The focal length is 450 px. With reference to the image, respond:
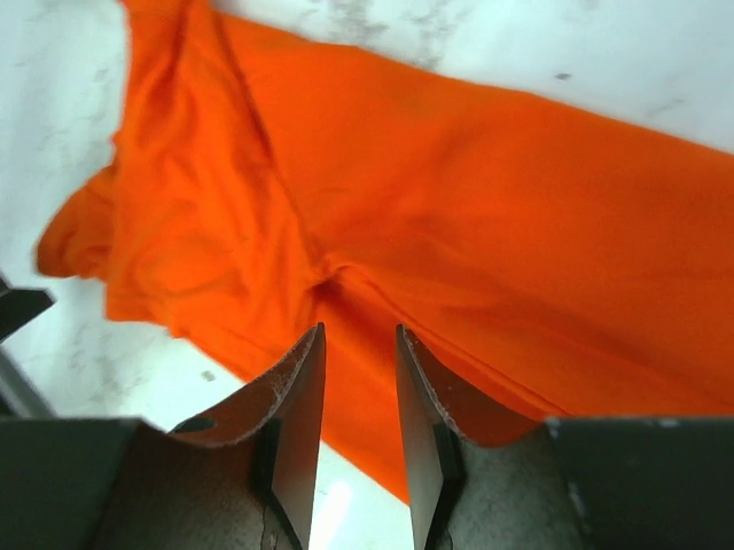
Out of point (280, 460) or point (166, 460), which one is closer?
point (166, 460)

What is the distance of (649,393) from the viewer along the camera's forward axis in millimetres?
165

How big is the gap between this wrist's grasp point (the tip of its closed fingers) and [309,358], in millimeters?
37

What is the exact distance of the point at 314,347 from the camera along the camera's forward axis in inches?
4.91

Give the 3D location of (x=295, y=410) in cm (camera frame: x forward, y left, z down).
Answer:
(8.7, 1.3, 2.6)

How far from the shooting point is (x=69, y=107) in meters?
0.357

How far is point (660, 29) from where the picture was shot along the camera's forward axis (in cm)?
16.6

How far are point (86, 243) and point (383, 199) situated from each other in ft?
0.701

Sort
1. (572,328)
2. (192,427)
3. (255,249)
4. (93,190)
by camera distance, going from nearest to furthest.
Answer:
1. (192,427)
2. (572,328)
3. (255,249)
4. (93,190)

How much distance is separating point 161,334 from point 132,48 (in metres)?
0.180

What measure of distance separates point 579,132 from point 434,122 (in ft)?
0.194

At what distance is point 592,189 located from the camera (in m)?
0.174

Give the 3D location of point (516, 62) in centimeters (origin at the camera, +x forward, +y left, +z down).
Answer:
(19.1, -6.5, -9.2)

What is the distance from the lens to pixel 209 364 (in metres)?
0.288

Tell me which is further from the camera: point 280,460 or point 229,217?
point 229,217

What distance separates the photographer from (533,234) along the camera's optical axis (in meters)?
0.185

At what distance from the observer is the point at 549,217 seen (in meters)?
0.182

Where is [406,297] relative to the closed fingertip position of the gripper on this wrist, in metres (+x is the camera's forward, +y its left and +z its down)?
(0.055, -0.021, -0.011)

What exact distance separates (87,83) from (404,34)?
269 millimetres

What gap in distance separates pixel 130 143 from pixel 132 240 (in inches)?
2.33

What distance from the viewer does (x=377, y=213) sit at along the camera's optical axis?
21.2 cm

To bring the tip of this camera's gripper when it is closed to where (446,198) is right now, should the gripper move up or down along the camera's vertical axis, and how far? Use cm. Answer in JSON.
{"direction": "up", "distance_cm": 5.5}

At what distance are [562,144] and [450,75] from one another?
6.2 cm

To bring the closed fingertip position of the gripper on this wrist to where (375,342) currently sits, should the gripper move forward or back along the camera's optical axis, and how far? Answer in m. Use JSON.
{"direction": "forward", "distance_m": 0.065}

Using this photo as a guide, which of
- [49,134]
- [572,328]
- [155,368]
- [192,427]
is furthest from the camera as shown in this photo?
[49,134]

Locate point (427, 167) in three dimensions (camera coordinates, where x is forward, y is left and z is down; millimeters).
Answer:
(197, -27, -48)

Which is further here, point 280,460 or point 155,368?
point 155,368
